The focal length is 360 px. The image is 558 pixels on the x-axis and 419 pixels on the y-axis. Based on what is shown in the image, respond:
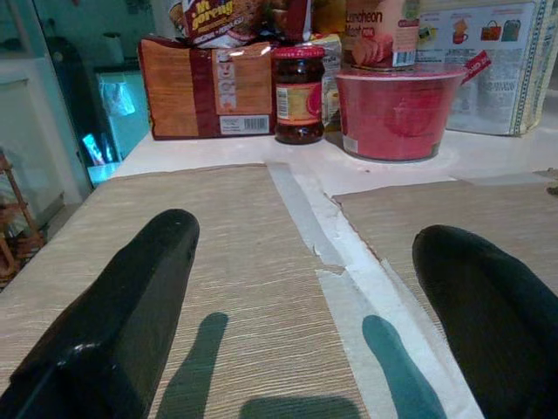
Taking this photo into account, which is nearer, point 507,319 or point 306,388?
point 507,319

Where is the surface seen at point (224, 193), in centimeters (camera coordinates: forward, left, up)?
(30.2, 4.7, 1.3)

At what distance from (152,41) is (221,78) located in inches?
3.63

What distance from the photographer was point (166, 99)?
0.445 meters

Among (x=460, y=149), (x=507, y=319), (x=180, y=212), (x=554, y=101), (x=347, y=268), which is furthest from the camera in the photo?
(x=554, y=101)

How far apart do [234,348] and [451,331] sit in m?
0.097

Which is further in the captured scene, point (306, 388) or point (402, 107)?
point (402, 107)

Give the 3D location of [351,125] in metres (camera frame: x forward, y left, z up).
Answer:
(0.364, -0.075, 0.087)

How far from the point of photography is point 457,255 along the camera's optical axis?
0.085m

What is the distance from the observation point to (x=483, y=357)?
2.90 inches

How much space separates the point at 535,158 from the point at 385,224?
219mm

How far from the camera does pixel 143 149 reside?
44.2cm

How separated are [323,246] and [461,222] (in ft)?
0.326

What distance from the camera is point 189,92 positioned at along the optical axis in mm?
439

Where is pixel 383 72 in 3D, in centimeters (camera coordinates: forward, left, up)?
(36.1, -10.7, 14.1)

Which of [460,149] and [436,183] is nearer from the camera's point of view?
[436,183]

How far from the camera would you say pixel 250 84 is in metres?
0.436

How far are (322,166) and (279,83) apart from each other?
0.121 m

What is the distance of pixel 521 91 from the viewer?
1.264 feet

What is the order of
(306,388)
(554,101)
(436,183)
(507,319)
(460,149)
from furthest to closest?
(554,101), (460,149), (436,183), (306,388), (507,319)

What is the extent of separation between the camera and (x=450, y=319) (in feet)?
0.283

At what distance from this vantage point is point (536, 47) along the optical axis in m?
0.361

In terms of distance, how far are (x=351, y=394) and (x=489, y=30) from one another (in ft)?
1.329
